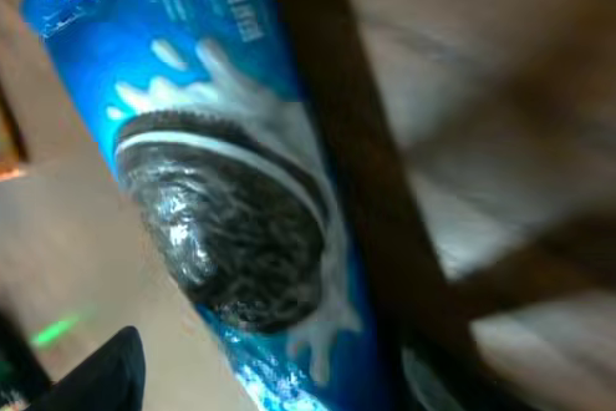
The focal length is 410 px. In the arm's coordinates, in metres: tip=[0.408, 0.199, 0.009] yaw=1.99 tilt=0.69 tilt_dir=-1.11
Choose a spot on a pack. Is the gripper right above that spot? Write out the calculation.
Pack: pixel (232, 207)
Where the gripper would land: (304, 306)
Gap right in the image ≈ 0.002 m
Gap up in the image ≈ 0.042 m
Image right, in the arm's axes = (cos(yaw), sin(yaw)) = (cos(1.99), sin(1.99)) = (-0.407, 0.913)
Image up, in the arm's axes = (-sin(yaw), cos(yaw)) = (-0.913, -0.407)
Move = gap right * image right + gap up * image up = 0.002 * (-0.407, 0.913) + 0.042 * (-0.913, -0.407) = (-0.039, -0.015) m
Target = tip + move = (0.408, 0.199) + (-0.039, -0.015) = (0.369, 0.184) m
Distance to move = sqrt((-0.039)^2 + (-0.015)^2) = 0.042 m
Lined up (within 0.02 m)? 0.042 >= 0.02, so no
